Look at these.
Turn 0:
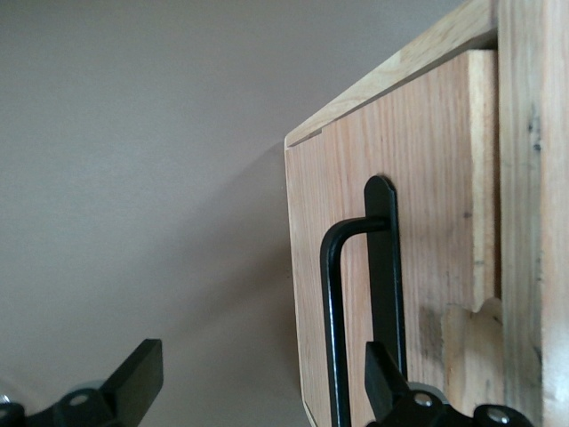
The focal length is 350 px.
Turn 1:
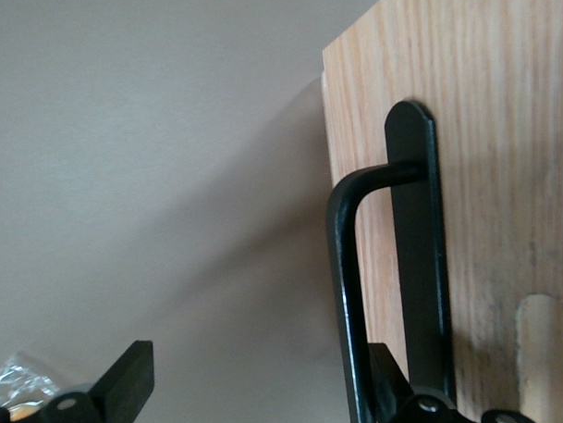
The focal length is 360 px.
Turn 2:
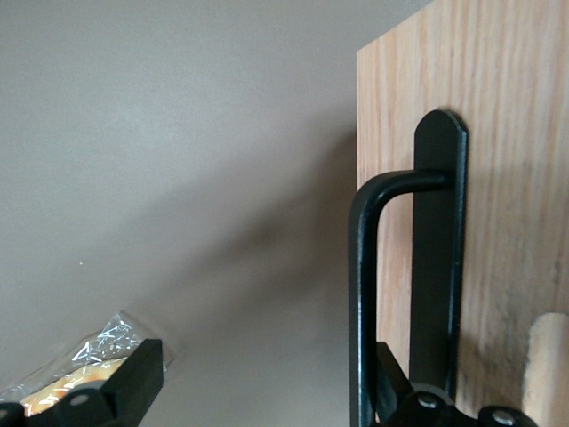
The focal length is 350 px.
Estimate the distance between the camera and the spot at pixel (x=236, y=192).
Around 34.9 cm.

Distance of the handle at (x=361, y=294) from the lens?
Around 11.9 cm.

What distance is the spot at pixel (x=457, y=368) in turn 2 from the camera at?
Around 13.1 cm.

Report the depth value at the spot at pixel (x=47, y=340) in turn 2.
Around 34.3 cm.

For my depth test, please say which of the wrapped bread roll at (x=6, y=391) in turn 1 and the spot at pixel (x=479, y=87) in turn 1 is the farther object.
The wrapped bread roll at (x=6, y=391) in turn 1.

